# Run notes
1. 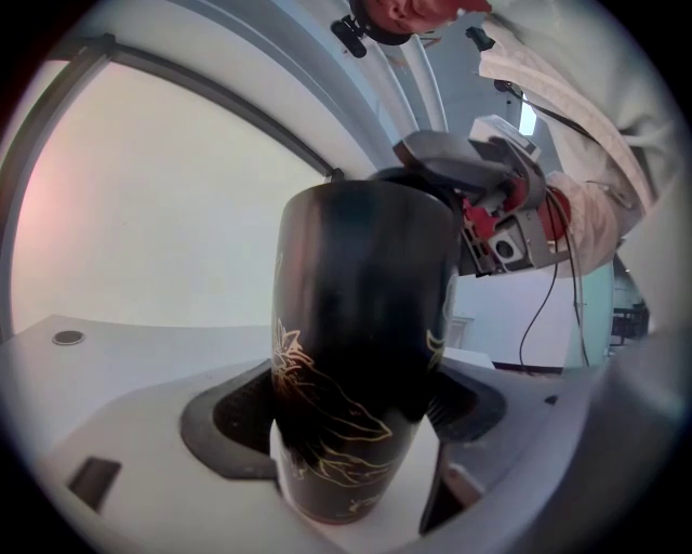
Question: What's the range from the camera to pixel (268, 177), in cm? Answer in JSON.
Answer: {"result_cm": 79.3}

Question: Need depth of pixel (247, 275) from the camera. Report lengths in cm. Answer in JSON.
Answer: {"result_cm": 74.5}

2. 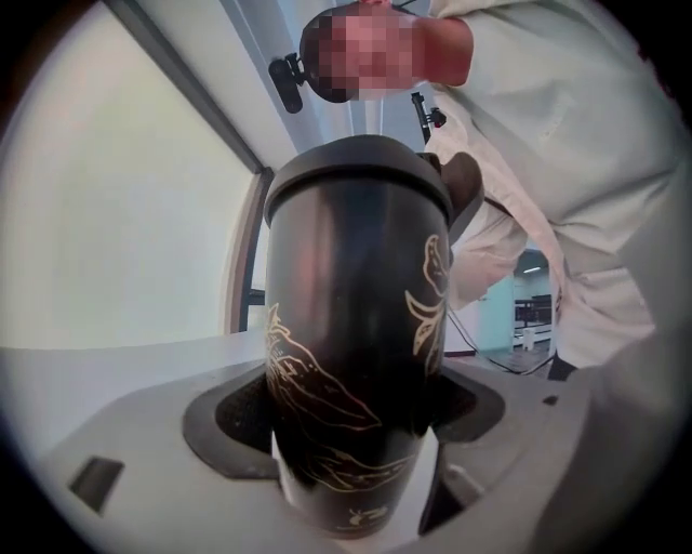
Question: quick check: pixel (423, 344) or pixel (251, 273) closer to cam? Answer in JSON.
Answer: {"result": "pixel (423, 344)"}

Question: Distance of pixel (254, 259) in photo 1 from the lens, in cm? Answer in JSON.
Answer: {"result_cm": 77.3}

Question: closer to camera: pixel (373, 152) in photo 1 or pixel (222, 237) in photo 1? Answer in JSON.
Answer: {"result": "pixel (222, 237) in photo 1"}

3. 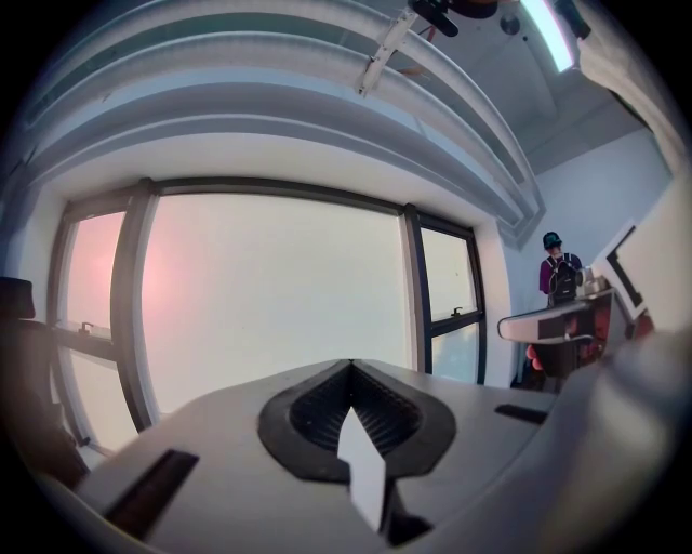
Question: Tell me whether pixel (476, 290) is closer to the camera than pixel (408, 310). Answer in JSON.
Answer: {"result": false}

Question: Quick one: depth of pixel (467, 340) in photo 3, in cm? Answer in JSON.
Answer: {"result_cm": 129.8}

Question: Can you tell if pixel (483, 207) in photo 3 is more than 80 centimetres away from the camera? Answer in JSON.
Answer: {"result": true}

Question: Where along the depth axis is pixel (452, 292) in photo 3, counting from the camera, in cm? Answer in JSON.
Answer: {"result_cm": 126.3}

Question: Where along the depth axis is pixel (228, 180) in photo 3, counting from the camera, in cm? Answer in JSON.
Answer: {"result_cm": 69.2}

